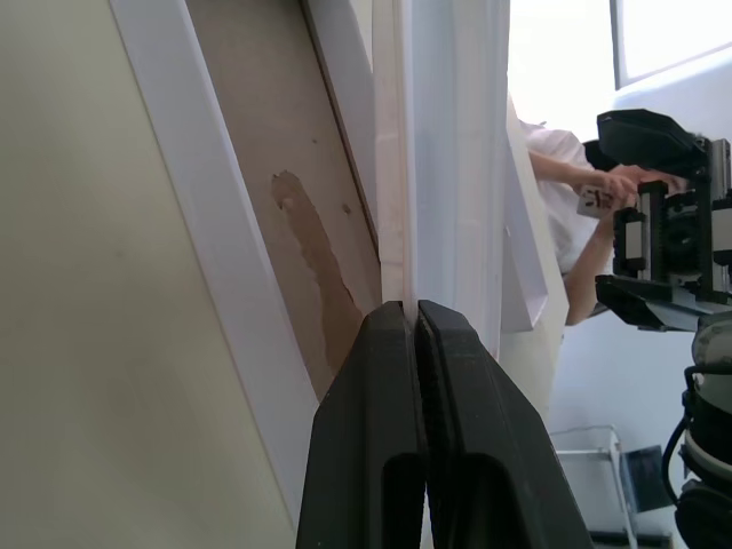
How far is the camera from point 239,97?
15.2 centimetres

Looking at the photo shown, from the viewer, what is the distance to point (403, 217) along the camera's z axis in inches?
3.72

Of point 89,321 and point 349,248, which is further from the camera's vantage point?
point 349,248

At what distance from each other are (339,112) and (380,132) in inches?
4.48

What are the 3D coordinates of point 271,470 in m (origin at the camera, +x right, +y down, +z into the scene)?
(-0.028, 0.057, 0.132)

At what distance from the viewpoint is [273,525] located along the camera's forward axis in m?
0.13

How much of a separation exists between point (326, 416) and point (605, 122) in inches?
7.33

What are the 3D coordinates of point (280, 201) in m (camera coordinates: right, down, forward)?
(-0.030, -0.026, 0.156)

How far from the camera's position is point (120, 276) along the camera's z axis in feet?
0.35

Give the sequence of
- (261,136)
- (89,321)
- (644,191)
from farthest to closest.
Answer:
(644,191) > (261,136) > (89,321)

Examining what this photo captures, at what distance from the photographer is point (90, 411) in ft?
0.31

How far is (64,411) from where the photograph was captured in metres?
0.09

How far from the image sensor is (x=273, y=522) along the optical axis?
12.9 centimetres

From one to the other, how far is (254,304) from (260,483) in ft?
0.17

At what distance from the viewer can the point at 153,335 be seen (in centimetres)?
11.1

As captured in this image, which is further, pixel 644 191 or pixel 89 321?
pixel 644 191

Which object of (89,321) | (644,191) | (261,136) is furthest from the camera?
(644,191)

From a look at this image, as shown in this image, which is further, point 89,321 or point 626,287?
point 626,287

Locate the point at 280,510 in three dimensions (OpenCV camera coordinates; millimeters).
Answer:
(-25, 69, 131)

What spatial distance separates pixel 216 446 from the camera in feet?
0.39

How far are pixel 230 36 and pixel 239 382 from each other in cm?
12.0

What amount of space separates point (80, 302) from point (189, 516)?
0.187 ft

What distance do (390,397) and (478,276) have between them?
0.299 feet
